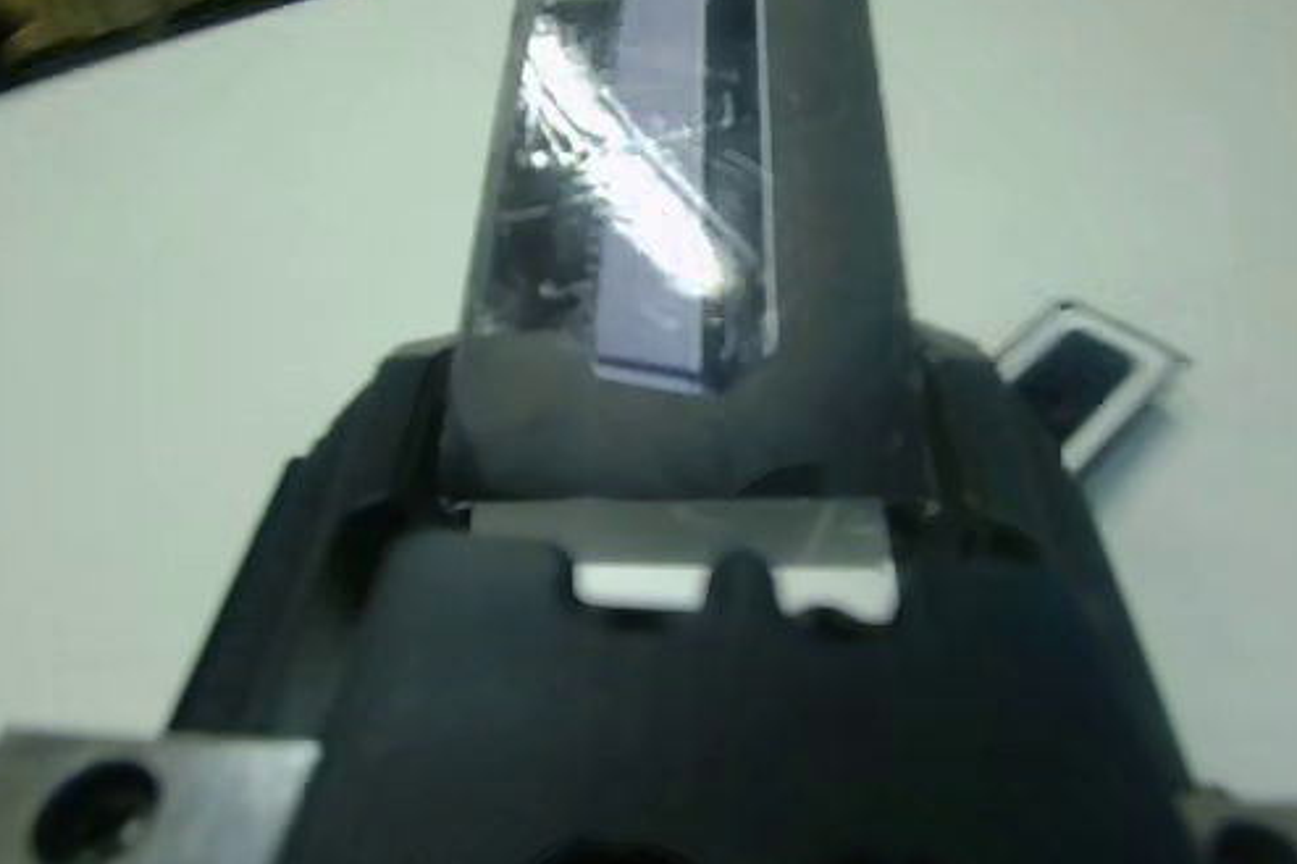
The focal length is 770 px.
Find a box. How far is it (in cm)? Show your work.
Pixel: (686, 324)
Edges: (487, 189), (891, 189)
Apparent size = 891 − 487 = 404 px
Actual size ≈ 5.3 cm
Depth = focal length × actual size / apparent size = 770 × 5.3 / 404 = 10.1 cm
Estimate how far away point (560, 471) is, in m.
0.085
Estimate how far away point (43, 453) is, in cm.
29.3
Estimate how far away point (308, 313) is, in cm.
33.9
